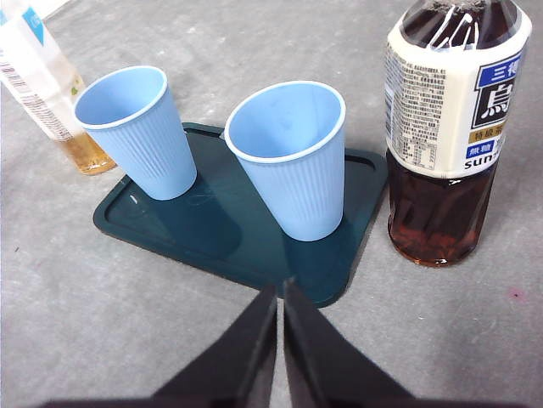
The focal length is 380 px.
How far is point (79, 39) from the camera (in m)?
0.702
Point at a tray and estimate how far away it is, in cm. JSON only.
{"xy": [217, 229], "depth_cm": 34.8}
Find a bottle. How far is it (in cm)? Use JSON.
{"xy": [455, 51], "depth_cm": 16.0}
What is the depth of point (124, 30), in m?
0.682
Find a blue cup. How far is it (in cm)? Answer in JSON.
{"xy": [283, 133], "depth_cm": 30.1}
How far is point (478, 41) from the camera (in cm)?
15.7
